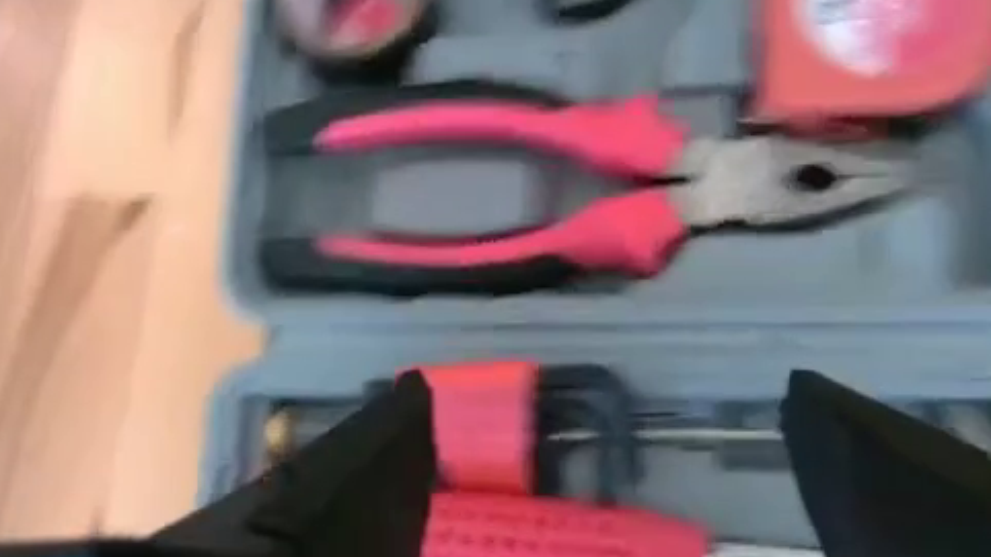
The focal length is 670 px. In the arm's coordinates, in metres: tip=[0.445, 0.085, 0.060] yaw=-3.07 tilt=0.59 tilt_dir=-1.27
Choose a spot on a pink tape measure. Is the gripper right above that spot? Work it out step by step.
Pink tape measure: pixel (885, 17)
Where the gripper would land: (637, 431)
Gap right in the picture ≈ 0.068 m
Gap up in the picture ≈ 0.107 m
Picture right, in the arm's axes = (cos(yaw), sin(yaw)) = (cos(-3.07), sin(-3.07)) = (-0.997, -0.072)
Picture up, in the arm's axes = (-sin(yaw), cos(yaw)) = (0.072, -0.997)
Move = gap right × picture right + gap up × picture up = 0.068 × (-0.997, -0.072) + 0.107 × (0.072, -0.997) = (-0.060, -0.112) m
New position = tip + move = (0.445, 0.085) + (-0.060, -0.112) = (0.385, -0.027) m
Distance to move = √((-0.060)² + (-0.112)²) = 0.127 m
Lined up (within 0.02 m)? 0.127 ≥ 0.02, so no
